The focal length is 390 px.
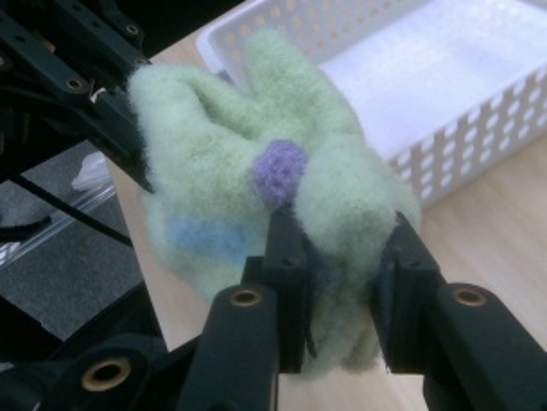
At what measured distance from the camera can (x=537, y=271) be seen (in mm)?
211

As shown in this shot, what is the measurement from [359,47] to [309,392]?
30.9cm

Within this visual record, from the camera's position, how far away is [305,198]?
0.265 feet

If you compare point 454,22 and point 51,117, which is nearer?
point 51,117

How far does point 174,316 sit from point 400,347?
230 mm

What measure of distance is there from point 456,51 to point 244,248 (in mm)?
322

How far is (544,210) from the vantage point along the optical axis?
0.23 metres

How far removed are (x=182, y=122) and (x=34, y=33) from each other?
0.402 ft

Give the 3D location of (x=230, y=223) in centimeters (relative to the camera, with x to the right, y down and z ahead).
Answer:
(-1.0, 0.4, 9.2)

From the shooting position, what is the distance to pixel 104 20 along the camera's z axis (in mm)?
175

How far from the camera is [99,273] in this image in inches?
44.86

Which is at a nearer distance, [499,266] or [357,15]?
[499,266]

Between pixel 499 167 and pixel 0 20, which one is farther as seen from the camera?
pixel 499 167

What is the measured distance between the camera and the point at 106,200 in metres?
1.30

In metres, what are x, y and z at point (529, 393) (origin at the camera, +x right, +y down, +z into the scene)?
(0.031, 0.023, 0.045)

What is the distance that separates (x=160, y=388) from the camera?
0.06 m

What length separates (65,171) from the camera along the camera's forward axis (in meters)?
1.46

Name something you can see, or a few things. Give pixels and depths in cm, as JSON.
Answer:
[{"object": "fabric", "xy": [214, 155], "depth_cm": 9.1}]
